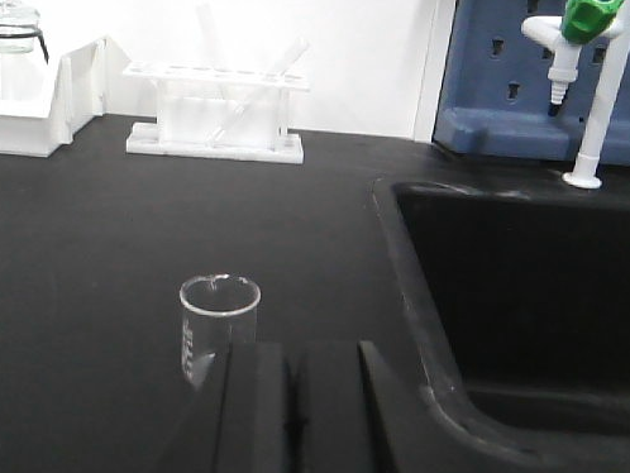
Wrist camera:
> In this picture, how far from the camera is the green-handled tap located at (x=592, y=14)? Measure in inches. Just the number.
20.6
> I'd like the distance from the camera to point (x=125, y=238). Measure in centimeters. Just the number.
55.0
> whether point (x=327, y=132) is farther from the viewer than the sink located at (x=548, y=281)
Yep
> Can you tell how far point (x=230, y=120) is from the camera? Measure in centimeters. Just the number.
77.2
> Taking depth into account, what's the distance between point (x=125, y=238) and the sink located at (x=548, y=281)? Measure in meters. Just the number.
0.506
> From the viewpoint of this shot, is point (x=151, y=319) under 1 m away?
Yep
